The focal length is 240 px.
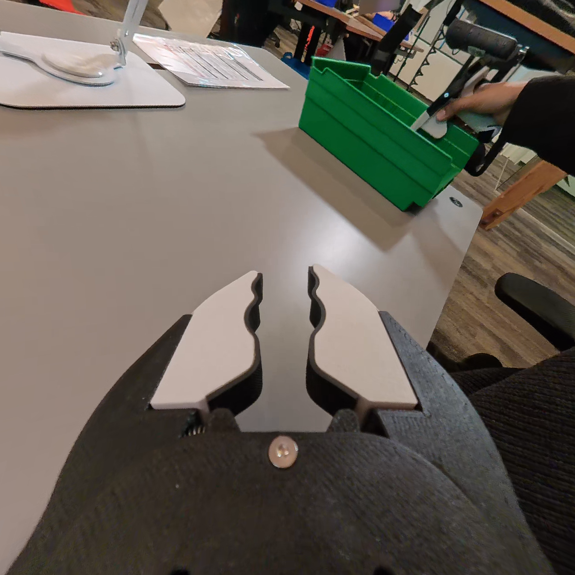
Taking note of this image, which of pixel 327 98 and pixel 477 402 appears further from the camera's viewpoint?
pixel 327 98

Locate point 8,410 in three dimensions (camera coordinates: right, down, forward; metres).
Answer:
(-0.148, 0.065, 0.128)

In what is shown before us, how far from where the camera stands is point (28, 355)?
0.143 meters

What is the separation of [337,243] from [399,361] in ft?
0.823

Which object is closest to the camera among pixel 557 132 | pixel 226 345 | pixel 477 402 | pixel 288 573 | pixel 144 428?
pixel 288 573

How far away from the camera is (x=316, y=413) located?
0.597ft

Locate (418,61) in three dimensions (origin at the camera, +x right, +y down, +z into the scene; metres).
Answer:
(2.234, -3.858, 4.113)

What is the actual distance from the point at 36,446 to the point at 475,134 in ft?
2.452

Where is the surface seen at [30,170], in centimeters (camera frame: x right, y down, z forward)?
(-22.7, -10.3, 21.3)

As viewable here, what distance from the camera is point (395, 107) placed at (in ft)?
1.694

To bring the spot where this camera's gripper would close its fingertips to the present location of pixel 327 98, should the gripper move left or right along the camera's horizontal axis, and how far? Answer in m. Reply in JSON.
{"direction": "right", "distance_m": 0.069}

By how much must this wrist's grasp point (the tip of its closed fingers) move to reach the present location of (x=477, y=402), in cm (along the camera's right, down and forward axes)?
(17.4, 11.4, 7.5)

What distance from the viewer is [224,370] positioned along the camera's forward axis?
7.1 centimetres

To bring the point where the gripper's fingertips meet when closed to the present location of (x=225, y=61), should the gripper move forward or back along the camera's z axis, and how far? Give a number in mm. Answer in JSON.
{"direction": "forward", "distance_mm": 391}

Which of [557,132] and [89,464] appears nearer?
[89,464]

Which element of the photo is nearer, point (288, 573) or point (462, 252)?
point (288, 573)

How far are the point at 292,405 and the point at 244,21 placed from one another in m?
2.886

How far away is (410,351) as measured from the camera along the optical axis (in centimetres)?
7.7

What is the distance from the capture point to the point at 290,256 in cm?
26.7

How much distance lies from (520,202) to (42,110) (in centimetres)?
309.8

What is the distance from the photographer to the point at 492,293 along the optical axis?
1.784 m

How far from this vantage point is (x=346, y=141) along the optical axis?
0.424 meters

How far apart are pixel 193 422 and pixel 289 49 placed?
5.229 meters

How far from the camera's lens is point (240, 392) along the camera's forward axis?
0.228 ft

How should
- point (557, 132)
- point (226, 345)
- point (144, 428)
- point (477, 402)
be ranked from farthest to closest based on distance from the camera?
point (557, 132), point (477, 402), point (226, 345), point (144, 428)

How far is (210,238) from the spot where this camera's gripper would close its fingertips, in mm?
129

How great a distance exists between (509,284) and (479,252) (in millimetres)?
2253
